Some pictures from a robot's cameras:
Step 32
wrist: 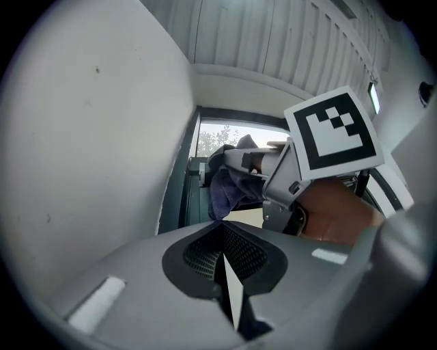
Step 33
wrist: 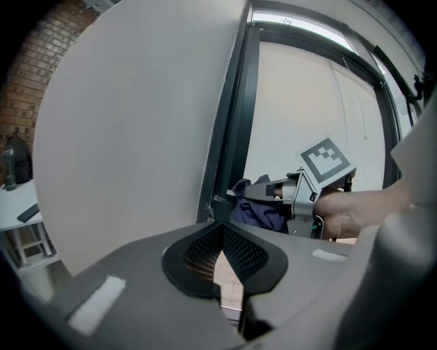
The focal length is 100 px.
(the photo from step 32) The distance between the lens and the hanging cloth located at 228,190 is 16.3 cm.
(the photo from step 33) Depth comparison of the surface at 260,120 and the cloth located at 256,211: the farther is the surface at 260,120.
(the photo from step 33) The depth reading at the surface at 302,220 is 12.8 cm.
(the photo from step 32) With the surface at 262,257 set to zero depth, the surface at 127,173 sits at 2.5 cm.
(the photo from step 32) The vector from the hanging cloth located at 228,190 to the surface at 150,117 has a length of 16.0 cm.
